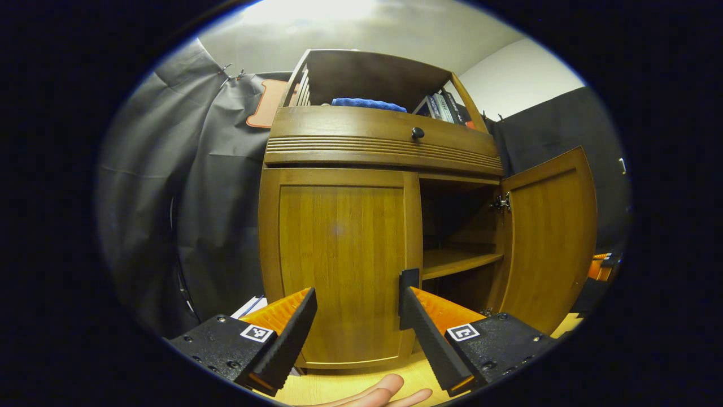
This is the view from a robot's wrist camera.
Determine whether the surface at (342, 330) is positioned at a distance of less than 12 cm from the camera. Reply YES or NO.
NO
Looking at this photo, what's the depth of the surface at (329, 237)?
27.0 cm
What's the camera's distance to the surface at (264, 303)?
33.9 cm
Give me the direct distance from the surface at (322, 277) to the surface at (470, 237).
47.9 cm
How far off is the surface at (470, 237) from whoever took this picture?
49.7 cm
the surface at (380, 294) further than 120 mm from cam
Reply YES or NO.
YES
